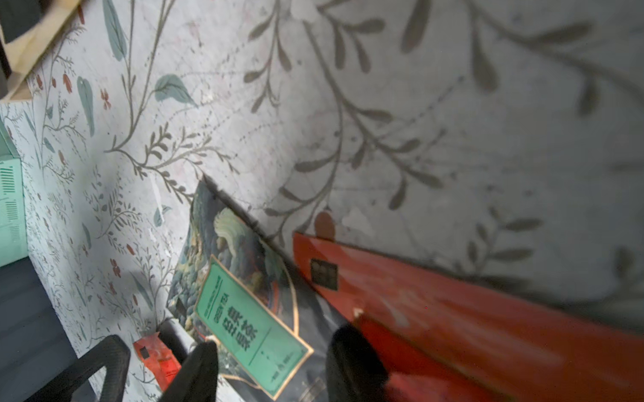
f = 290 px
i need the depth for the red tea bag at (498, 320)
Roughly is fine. Approximately 7 cm.
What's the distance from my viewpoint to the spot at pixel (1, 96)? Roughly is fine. It's roughly 16 cm from the lens.
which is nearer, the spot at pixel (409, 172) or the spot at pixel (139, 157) The spot at pixel (409, 172) is nearer the lens.
